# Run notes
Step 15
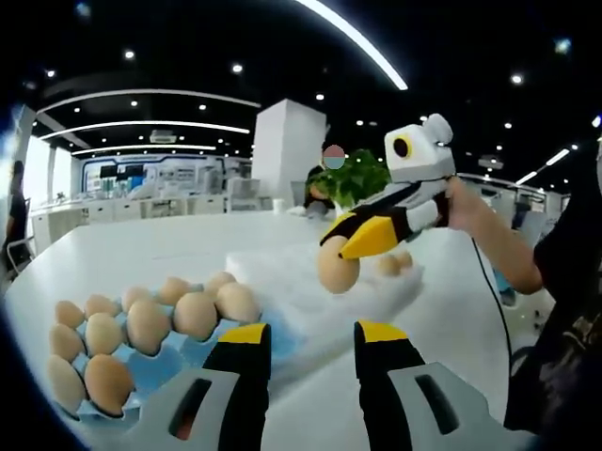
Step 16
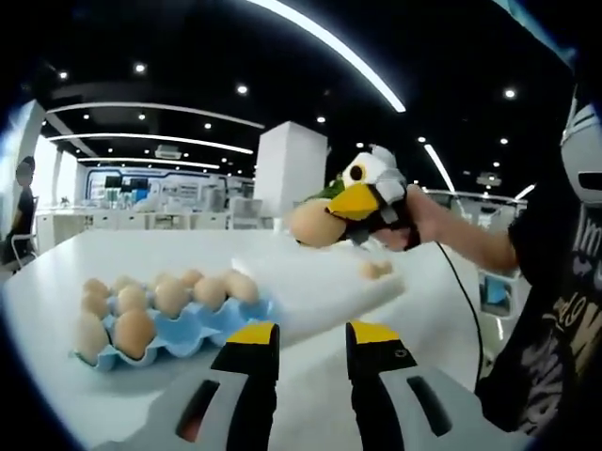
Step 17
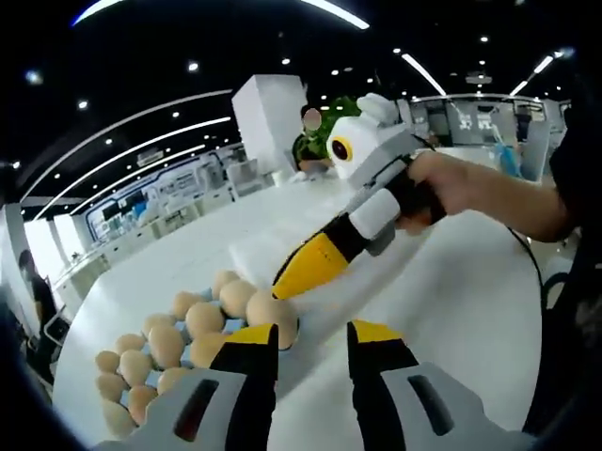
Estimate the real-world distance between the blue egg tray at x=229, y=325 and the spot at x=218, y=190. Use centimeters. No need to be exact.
roughly 277 cm
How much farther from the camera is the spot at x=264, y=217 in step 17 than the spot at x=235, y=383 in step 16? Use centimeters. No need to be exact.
54 cm
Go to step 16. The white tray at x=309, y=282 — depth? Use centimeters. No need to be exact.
roughly 31 cm
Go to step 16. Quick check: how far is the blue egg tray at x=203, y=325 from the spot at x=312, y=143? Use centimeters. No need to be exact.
roughly 411 cm
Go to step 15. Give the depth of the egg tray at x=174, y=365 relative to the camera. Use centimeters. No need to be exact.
roughly 9 cm
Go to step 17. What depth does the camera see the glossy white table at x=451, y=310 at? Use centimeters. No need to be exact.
roughly 14 cm
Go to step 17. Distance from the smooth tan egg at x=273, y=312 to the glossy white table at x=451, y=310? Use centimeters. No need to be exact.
roughly 17 cm
